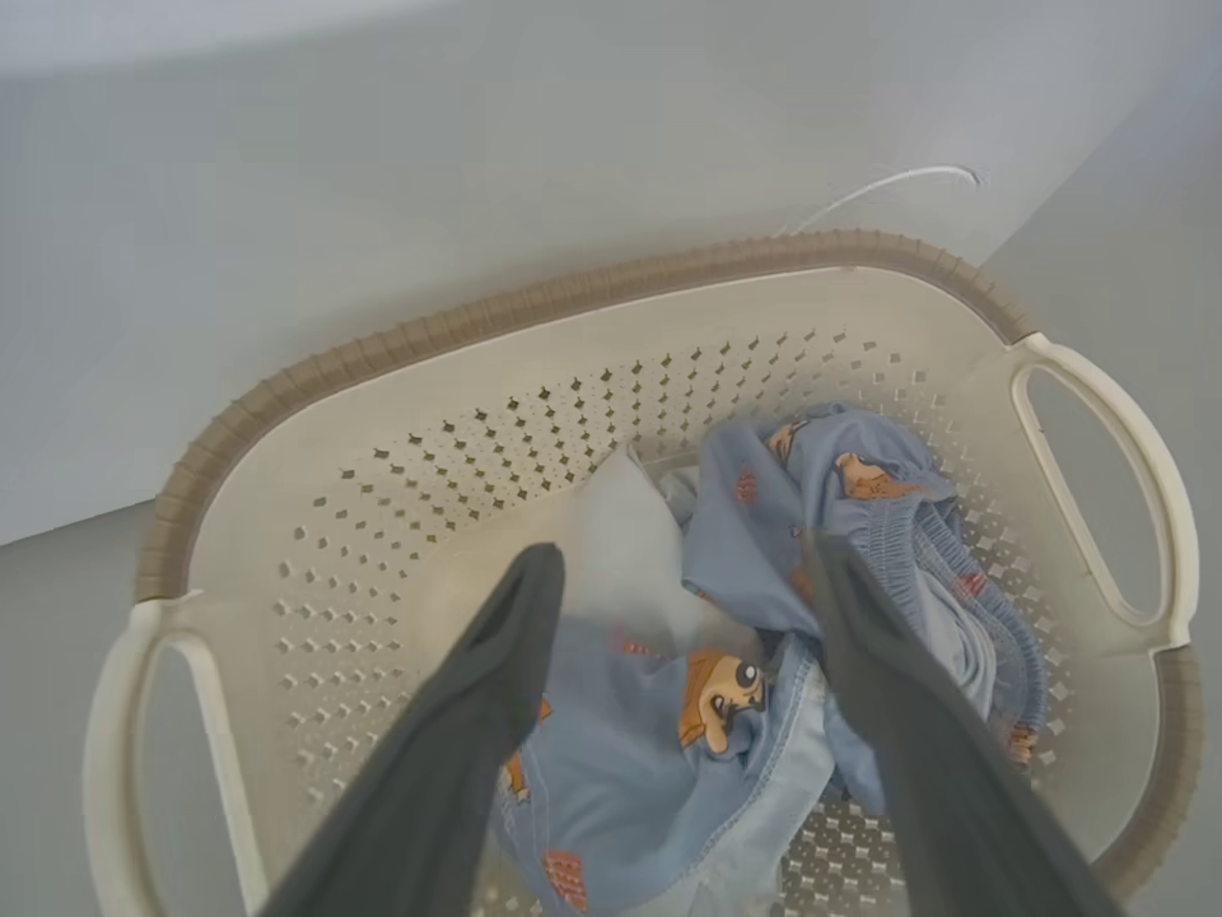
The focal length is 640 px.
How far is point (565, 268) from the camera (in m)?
0.201
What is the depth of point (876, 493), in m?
0.254
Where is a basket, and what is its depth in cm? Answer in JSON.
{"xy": [368, 482], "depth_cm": 22.3}
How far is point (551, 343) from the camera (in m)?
0.215
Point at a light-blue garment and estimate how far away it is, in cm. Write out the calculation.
Position in the image: (764, 498)
Edge pixels: (699, 468), (1015, 610)
Size in the image = √((1015 - 699)² + (610 - 468)²) = 346 px
Physical size ≈ 13.9 cm
Distance = focal length × physical size / size in the image = 640 × 13.9 / 346 = 25.7 cm
